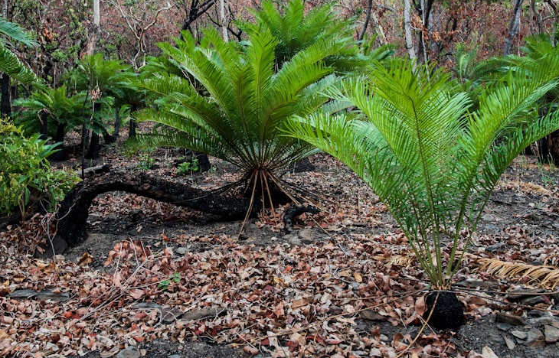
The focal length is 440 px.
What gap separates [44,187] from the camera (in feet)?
15.4

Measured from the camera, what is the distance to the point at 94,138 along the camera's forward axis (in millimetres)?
9942

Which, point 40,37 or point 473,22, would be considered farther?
point 473,22

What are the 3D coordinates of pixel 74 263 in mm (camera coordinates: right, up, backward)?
(-1894, -778, -4117)

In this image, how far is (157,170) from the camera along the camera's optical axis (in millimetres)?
8280

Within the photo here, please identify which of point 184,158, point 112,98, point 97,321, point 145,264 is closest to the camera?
point 97,321

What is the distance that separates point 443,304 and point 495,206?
3172 millimetres

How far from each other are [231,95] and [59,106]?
22.4 feet

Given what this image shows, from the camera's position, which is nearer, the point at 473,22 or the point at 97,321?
the point at 97,321

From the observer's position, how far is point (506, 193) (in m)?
5.82

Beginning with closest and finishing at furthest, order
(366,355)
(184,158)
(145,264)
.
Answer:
1. (366,355)
2. (145,264)
3. (184,158)

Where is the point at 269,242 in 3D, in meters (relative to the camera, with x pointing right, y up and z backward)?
(-0.10, -0.62, -4.40)

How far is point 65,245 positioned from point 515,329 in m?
3.89

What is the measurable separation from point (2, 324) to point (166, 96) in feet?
9.63

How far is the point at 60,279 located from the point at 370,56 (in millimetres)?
5834

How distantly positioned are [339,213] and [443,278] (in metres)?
2.34

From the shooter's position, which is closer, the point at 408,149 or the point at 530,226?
the point at 408,149

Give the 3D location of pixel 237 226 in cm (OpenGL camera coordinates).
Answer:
(-47, -52, -497)

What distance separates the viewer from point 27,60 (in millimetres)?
10267

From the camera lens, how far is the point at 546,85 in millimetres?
2539

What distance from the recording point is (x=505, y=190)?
19.6 ft

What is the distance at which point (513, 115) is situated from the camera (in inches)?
101

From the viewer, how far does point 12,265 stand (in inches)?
158
